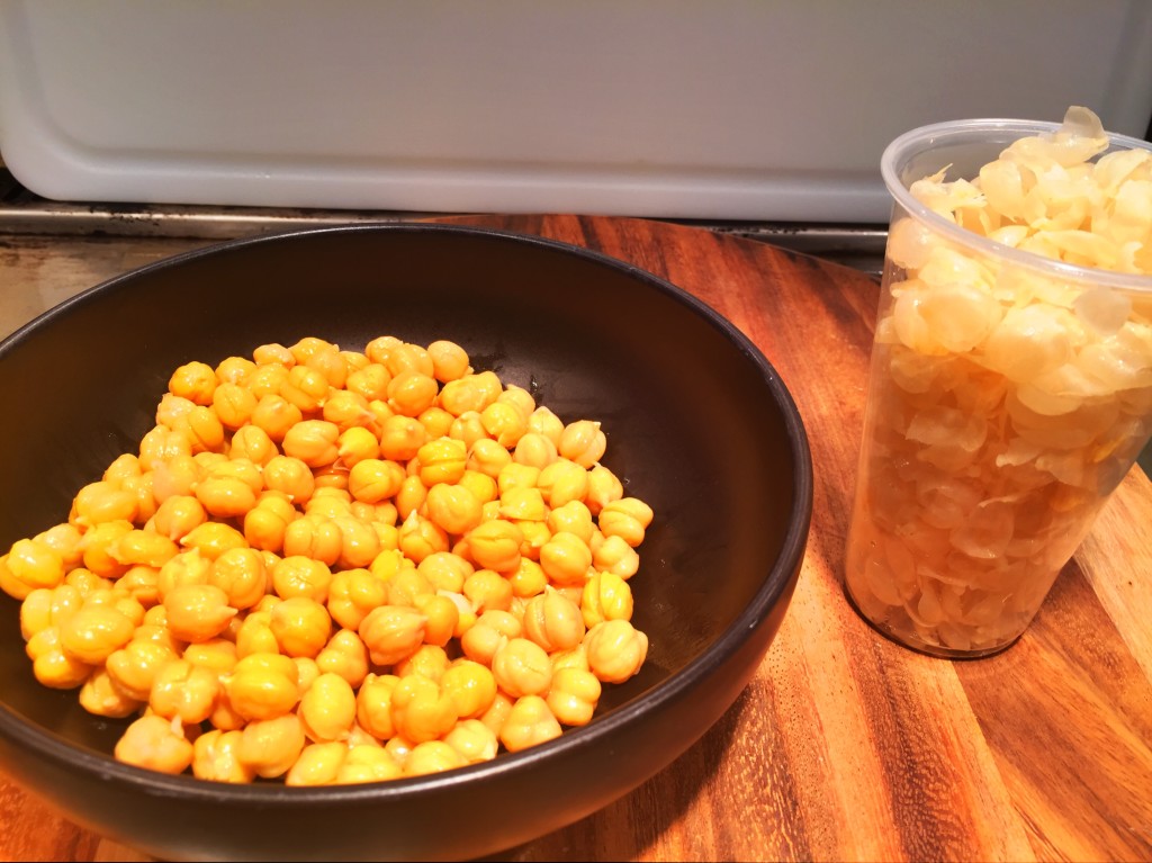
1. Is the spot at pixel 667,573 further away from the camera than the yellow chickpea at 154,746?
yes
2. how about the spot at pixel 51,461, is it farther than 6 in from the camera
yes
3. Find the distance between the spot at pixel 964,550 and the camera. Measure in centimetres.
approx. 25.2 cm
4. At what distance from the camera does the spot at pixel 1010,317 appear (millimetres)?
approx. 220 mm
